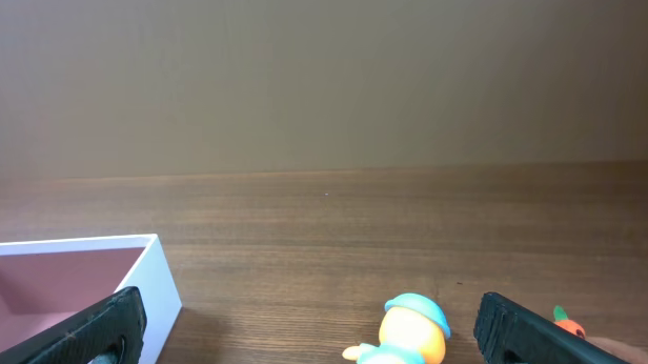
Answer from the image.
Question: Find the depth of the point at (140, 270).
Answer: 27.7 cm.

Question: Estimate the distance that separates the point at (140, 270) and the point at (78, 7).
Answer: 49.4 cm.

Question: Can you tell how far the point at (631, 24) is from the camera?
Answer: 47.7 cm.

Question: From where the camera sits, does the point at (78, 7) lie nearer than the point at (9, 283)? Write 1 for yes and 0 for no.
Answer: 0

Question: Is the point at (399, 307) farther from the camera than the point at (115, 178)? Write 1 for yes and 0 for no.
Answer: 0

